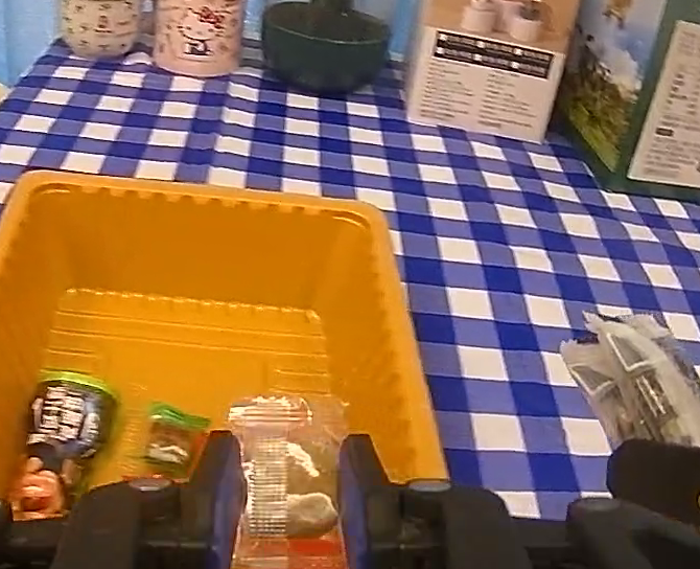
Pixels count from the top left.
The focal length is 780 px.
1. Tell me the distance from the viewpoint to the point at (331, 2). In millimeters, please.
Approx. 715 millimetres.
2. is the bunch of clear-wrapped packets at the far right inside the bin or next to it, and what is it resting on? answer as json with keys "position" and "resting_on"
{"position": "next to the bin", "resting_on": "tablecloth"}
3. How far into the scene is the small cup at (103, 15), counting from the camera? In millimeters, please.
Approx. 692 millimetres.
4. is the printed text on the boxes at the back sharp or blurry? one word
blurry
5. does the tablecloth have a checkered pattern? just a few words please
yes, it's checkered
